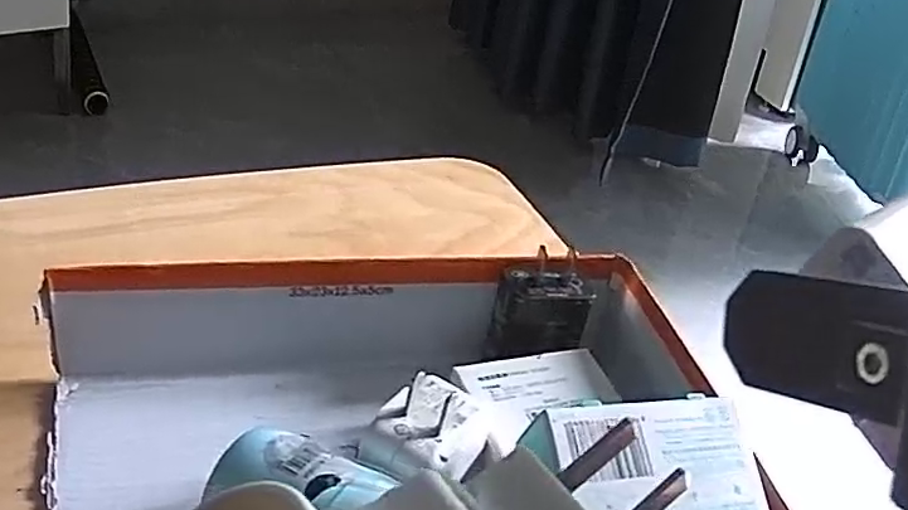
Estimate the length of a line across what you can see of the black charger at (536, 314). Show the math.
True span ≈ 3.7 cm
Edges: (491, 314), (590, 314)
Span in the image = 590 - 491 = 99 px
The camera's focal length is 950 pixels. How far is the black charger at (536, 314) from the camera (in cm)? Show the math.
Distance from the camera = focal length · true span / span in the image = 950 · 3.7 / 99 = 35.5 cm
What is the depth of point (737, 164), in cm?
140.7
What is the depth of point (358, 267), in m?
0.333
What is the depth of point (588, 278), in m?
0.358
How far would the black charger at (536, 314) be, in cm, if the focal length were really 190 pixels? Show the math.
Distance from the camera = focal length · true span / span in the image = 190 · 3.7 / 99 = 7.1 cm
